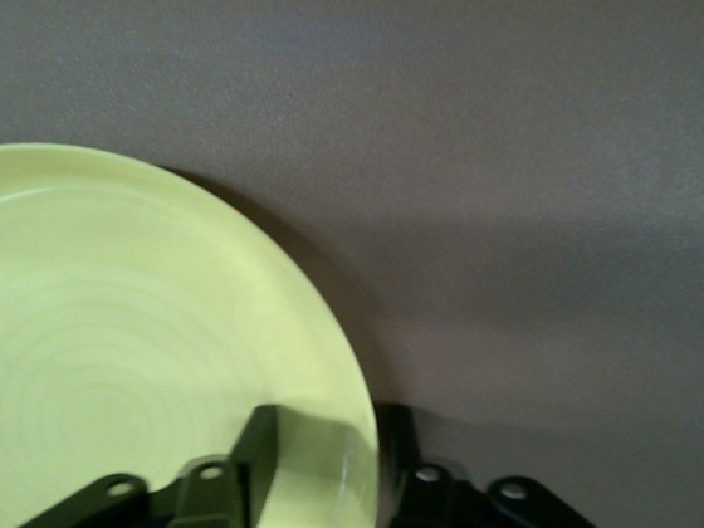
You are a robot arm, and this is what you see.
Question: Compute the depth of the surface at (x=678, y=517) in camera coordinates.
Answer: 15 cm

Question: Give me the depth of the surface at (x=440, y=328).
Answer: 15 cm

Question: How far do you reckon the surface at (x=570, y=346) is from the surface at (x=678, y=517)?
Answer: 7 cm

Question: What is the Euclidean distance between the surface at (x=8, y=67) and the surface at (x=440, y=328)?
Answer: 15 cm

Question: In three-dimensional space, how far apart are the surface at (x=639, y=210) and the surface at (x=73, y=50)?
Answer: 18 cm

